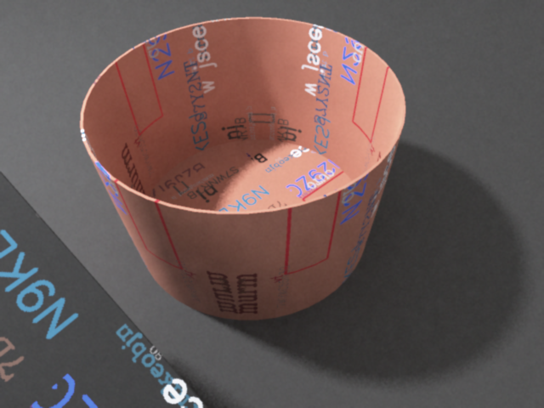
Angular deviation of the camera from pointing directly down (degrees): 41
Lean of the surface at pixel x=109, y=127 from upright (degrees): 2
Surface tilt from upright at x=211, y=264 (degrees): 3
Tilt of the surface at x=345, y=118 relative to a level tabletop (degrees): 87
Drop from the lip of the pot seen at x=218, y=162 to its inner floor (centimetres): 10.0
